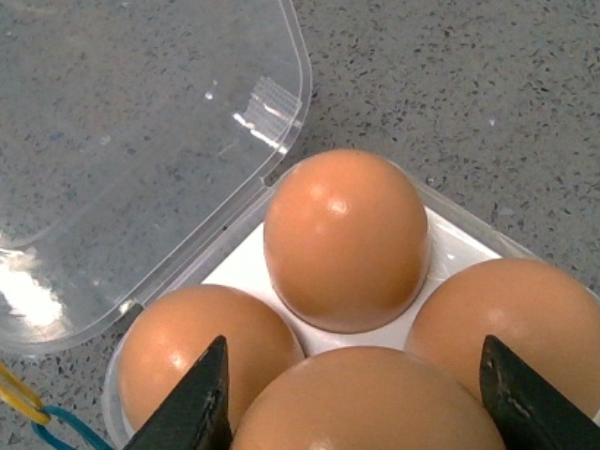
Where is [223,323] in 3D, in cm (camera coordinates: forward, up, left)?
(12.5, -2.1, 1.7)

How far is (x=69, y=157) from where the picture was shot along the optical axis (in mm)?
235

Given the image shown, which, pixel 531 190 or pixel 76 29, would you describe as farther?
pixel 76 29

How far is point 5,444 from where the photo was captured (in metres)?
0.180

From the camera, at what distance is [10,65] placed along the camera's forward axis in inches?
10.33

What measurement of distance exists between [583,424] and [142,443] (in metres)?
0.058

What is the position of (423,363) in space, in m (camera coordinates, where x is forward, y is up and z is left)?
(0.083, -0.020, -0.017)

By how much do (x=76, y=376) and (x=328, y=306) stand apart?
0.326 ft

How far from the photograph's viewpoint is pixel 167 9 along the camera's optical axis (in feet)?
0.877

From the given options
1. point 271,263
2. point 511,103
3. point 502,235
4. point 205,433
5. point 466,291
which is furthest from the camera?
point 511,103

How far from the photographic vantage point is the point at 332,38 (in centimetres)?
24.3

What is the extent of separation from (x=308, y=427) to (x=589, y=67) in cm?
19.6

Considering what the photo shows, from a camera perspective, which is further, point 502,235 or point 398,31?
point 398,31

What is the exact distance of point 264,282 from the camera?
15.2 centimetres

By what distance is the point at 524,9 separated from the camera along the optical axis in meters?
0.233

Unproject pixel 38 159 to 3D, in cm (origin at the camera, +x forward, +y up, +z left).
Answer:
(23.8, 2.7, 10.8)

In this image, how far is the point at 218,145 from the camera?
223 millimetres

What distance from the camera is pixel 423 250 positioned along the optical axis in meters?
0.138

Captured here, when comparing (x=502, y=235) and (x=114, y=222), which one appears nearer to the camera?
(x=502, y=235)

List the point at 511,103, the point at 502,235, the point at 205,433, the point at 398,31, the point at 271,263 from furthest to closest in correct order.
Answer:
the point at 398,31 > the point at 511,103 > the point at 502,235 > the point at 271,263 > the point at 205,433

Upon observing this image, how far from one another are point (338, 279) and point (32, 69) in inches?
7.87

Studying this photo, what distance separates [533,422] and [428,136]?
0.146m

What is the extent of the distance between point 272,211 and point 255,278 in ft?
0.071
